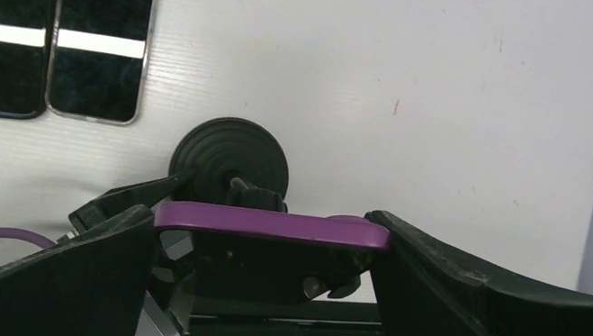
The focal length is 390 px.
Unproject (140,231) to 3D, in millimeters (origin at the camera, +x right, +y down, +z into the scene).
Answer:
(-52, 21, 124)

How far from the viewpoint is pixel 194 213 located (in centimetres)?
10.2

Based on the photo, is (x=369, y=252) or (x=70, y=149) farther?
(x=70, y=149)

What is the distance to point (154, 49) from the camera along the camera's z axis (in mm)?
333

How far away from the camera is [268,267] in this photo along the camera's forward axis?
4.51 inches

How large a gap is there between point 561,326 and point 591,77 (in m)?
0.559

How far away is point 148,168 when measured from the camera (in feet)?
1.127

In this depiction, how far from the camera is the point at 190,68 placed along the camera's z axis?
345 mm

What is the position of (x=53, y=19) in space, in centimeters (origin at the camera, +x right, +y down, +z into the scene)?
(-19.8, -12.1, 29.8)

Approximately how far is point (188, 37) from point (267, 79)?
3.22 inches

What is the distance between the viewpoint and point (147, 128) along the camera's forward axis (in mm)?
339

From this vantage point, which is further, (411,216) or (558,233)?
(558,233)

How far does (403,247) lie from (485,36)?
40.9 cm

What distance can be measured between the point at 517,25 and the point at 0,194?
21.62 inches

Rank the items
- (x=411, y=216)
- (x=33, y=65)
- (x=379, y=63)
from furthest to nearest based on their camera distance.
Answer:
(x=411, y=216) → (x=379, y=63) → (x=33, y=65)

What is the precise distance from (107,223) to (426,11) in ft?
1.310

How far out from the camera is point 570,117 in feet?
1.610

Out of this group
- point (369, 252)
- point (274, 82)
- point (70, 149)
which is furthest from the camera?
point (274, 82)

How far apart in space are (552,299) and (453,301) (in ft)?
0.067

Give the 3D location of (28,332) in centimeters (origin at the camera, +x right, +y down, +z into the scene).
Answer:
(-4.8, 2.9, 6.5)

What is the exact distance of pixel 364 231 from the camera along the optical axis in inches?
4.37

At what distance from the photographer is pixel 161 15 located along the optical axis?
33.2cm

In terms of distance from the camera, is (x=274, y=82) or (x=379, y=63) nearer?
(x=274, y=82)
